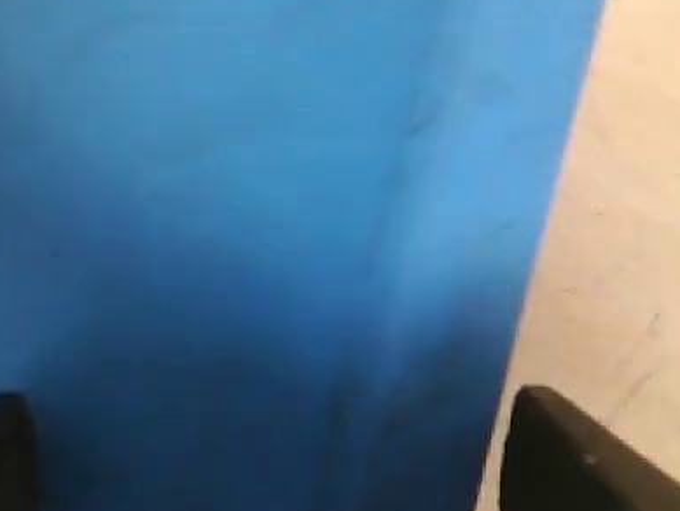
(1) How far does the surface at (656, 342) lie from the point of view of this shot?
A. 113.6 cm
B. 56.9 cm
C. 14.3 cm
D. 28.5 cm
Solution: C. 14.3 cm
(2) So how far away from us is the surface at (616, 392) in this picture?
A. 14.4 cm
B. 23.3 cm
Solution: A. 14.4 cm
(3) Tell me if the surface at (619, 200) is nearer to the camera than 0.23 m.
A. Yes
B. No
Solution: A. Yes
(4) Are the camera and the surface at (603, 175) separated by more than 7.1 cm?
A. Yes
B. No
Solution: A. Yes
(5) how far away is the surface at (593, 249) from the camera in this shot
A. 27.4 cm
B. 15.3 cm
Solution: B. 15.3 cm
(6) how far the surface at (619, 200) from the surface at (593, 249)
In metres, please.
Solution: 0.010 m
